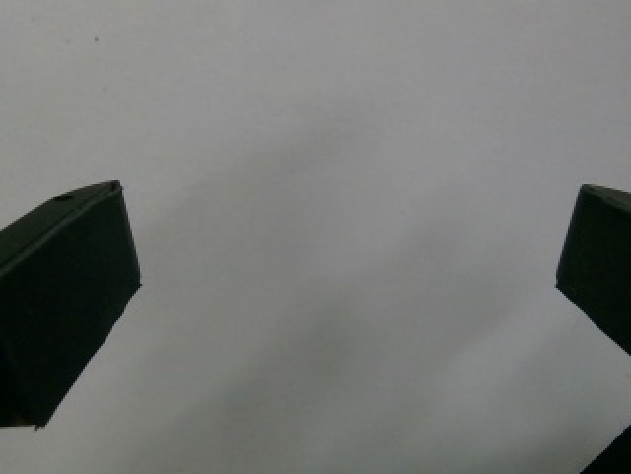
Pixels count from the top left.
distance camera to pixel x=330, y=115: 19.0 centimeters
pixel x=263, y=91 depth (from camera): 19.9 centimeters
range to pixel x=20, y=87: 21.2 centimeters
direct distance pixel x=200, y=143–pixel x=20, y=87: 10.2 centimeters
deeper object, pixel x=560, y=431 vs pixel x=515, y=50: pixel x=515, y=50
